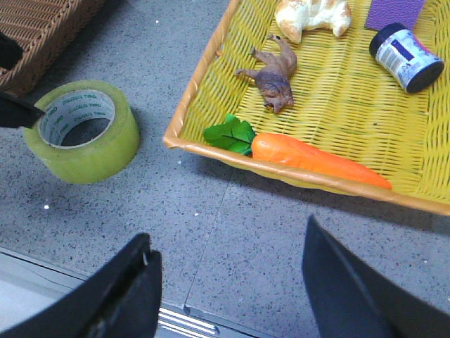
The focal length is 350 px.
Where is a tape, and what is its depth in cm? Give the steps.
Location: (77, 102)
Edges: (62, 86), (100, 180)
Apparent span = √((100 − 62)² + (180 − 86)²) = 101 px
Physical span ≈ 11.6 cm
Depth = focal length × physical span / apparent span = 350 × 11.6 / 101 = 40.2 cm
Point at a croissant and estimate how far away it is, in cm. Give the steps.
Location: (296, 15)
Edges: (276, 21), (350, 21)
Apparent span = 350 − 276 = 74 px
Physical span ≈ 9.5 cm
Depth = focal length × physical span / apparent span = 350 × 9.5 / 74 = 44.9 cm
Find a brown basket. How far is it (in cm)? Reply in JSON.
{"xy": [41, 36], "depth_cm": 41.8}
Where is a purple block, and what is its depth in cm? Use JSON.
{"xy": [384, 12], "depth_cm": 45.0}
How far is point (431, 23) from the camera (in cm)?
47.4
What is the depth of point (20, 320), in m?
0.309
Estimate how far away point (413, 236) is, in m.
0.333
